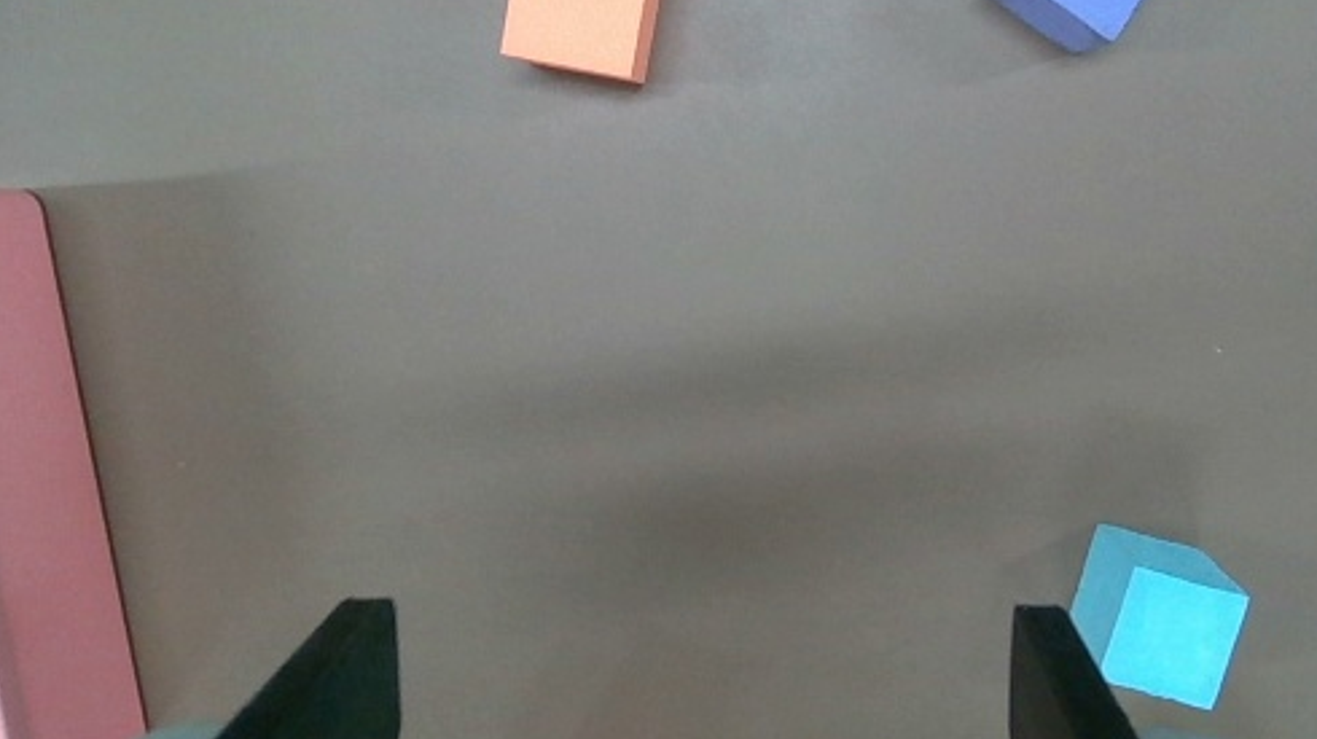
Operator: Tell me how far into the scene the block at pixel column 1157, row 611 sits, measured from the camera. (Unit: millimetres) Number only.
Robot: 502
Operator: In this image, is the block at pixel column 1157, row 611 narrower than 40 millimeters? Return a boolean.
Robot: false
